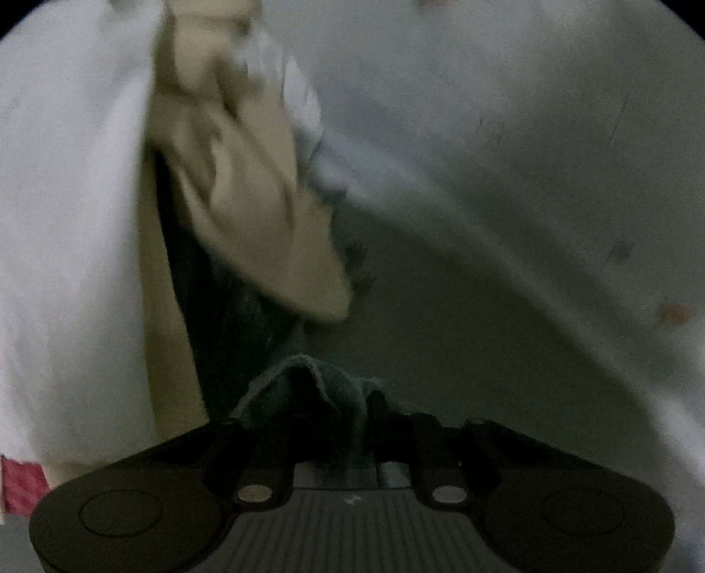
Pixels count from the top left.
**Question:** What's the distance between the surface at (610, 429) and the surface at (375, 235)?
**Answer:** 35.5 centimeters

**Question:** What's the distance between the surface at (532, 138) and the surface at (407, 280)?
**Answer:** 18.7 centimeters

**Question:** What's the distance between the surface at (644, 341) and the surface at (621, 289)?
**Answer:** 8.8 centimeters

